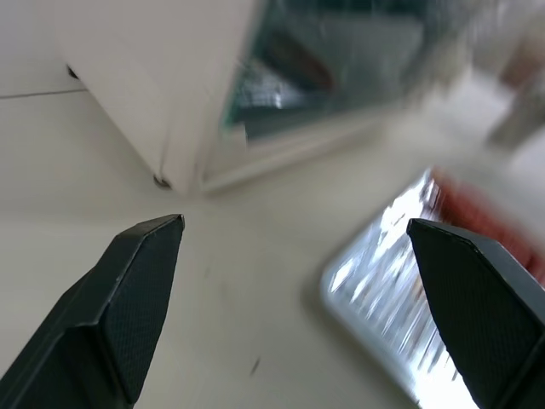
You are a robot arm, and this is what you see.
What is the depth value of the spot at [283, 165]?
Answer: It's about 25.4 cm away.
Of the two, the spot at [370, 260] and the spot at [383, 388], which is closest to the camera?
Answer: The nearer one is the spot at [383, 388].
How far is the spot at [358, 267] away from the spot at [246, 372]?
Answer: I get 9.7 cm.
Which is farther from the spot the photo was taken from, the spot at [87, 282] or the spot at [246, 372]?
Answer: The spot at [246, 372] is more distant.
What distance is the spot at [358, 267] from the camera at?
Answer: Somewhere near 20.9 cm.
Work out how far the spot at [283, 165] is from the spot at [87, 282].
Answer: About 20.1 cm apart.
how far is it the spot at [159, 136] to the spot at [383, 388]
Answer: Roughly 17.2 cm in a straight line.
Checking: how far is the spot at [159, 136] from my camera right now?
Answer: About 18.2 cm.
